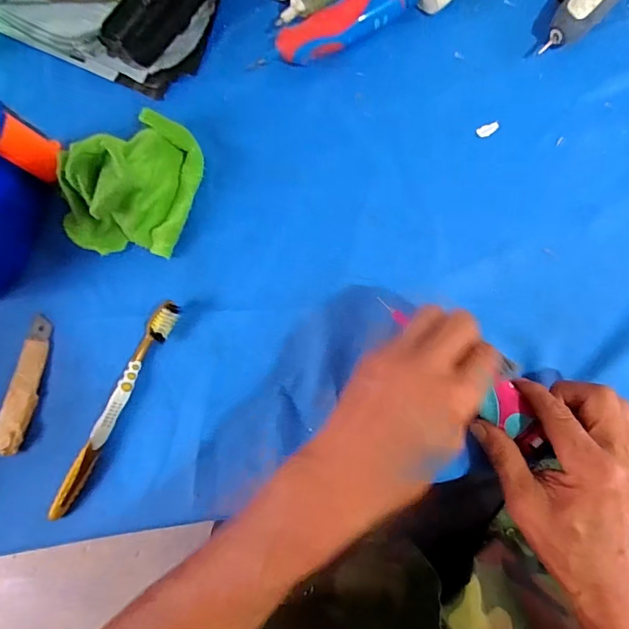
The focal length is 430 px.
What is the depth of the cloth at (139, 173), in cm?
35.6
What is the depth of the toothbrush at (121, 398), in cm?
34.5
